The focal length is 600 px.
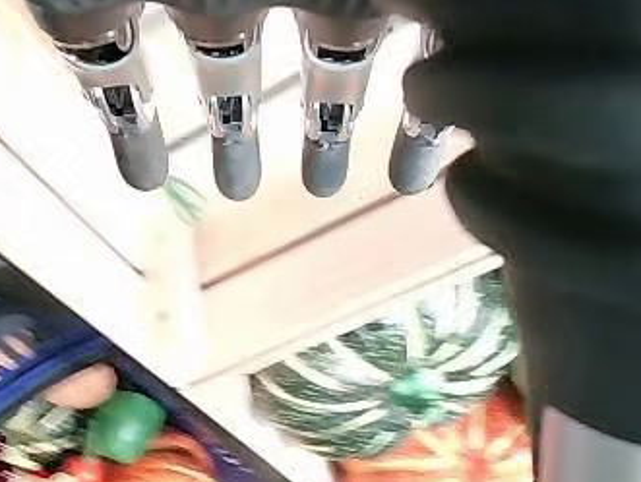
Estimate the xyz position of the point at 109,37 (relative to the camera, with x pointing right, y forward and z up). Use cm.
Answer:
(-3.7, 11.0, 3.5)

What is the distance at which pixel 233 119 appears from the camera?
15.6 centimetres

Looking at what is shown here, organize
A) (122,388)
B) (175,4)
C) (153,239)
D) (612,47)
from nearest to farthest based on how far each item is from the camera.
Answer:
(612,47) < (175,4) < (153,239) < (122,388)

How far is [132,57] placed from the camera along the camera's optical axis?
4.84 inches

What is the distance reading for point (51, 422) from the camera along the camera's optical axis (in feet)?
1.81

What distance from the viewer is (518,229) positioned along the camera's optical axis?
65 millimetres

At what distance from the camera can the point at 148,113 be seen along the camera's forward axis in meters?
0.14

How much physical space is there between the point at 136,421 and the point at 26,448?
0.357 feet

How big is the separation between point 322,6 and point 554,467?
7.0cm

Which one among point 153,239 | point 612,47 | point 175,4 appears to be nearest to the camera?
point 612,47

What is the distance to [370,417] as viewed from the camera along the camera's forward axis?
0.44m

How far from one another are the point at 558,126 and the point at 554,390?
0.03m

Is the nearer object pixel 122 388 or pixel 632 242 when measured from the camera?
pixel 632 242

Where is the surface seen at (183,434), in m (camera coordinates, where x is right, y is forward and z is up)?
(-0.152, 0.638, -0.214)

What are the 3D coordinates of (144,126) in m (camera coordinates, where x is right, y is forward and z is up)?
(-0.042, 0.147, 0.027)

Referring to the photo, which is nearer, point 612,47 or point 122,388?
point 612,47

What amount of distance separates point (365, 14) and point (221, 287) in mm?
293

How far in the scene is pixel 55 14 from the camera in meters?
0.10

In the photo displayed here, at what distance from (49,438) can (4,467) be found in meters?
0.05

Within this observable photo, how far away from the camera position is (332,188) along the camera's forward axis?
0.18 m

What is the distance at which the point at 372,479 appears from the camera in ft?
1.77

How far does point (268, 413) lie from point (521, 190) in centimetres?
39.1

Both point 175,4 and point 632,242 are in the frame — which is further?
point 175,4
